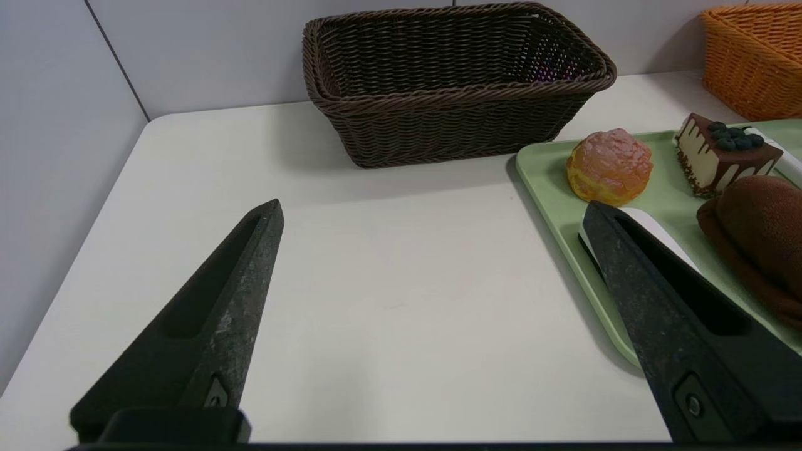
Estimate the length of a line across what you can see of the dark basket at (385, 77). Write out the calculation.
True span ≈ 28.7 cm
Edge pixels: (309, 95), (615, 67)
Span in the image = √((615 − 309)² + (95 − 67)²) = 307 px
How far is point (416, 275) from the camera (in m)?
0.337
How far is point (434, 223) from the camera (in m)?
0.378
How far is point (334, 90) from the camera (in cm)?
47.7
